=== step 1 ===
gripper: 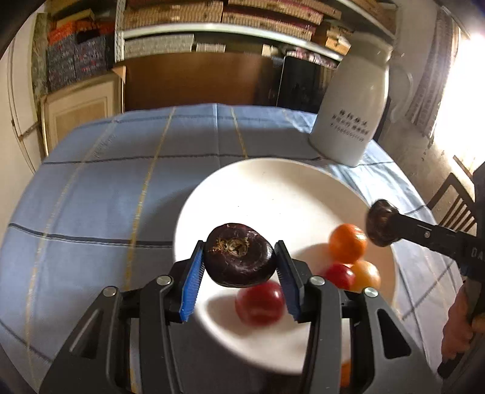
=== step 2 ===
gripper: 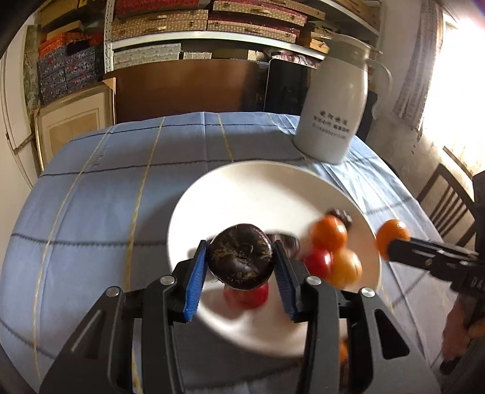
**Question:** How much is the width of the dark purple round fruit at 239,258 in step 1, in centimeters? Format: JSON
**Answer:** {"result_cm": 4.3}

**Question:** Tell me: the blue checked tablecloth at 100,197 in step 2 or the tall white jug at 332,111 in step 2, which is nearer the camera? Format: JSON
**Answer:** {"result": "blue checked tablecloth"}

